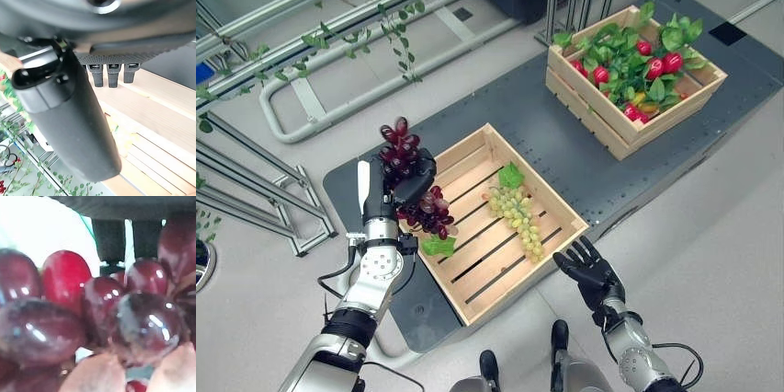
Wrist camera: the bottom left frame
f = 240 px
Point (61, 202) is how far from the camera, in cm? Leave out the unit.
8.0
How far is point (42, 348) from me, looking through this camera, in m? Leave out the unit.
0.081
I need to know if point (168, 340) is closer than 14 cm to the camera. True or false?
True.
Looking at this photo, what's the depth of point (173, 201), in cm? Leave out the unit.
6.4
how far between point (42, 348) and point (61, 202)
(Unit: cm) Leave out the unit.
4.4
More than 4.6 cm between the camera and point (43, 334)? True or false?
True.
